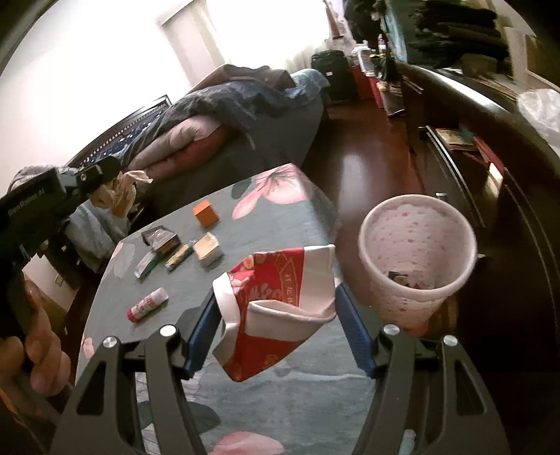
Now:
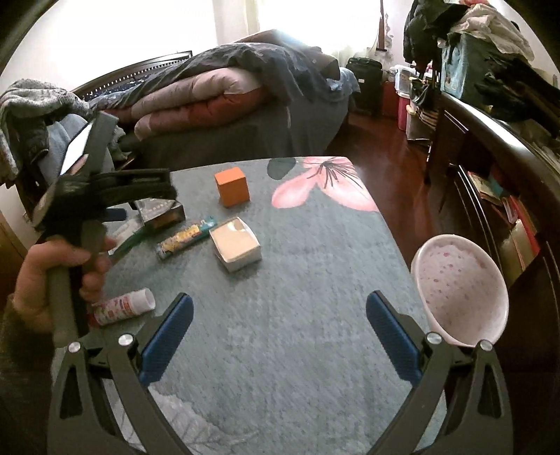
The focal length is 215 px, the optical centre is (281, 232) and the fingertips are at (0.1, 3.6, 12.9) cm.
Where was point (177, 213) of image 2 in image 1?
[175, 240]
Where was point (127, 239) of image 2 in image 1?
[148, 265]
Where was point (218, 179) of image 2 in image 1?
[194, 211]
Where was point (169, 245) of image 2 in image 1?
[172, 260]
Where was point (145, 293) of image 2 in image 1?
[160, 290]
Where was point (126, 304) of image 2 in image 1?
[150, 299]
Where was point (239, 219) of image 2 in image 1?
[208, 233]
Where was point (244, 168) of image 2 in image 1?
[217, 197]
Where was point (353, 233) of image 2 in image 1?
[283, 221]
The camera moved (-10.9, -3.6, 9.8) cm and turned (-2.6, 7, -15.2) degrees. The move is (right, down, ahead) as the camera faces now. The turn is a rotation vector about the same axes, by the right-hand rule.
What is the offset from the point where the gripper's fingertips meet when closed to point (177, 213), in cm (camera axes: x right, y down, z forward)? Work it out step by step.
Match in image 1: (175, 240)
Lens distortion: too large to triangulate
Depth by eye ≈ 24.7 cm
Right of the camera ≈ -13.0 cm
Down from the camera ≈ -2.3 cm
From the fingertips = (right, down, depth) - fingertips = (-13.0, -2.3, 24.7) - (0.1, 3.6, 12.9) = (-13.1, -5.9, 11.8) cm
Between the fingers? no
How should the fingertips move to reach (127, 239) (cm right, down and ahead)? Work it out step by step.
Match in image 1: (148, 265)
Lens distortion: too large to triangulate
Depth by eye ≈ 22.5 cm
Right of the camera ≈ -19.7 cm
Down from the camera ≈ 1.0 cm
From the fingertips = (right, down, depth) - fingertips = (-19.7, 1.0, 22.5) - (0.1, 3.6, 12.9) = (-19.8, -2.6, 9.6) cm
Between the fingers? no
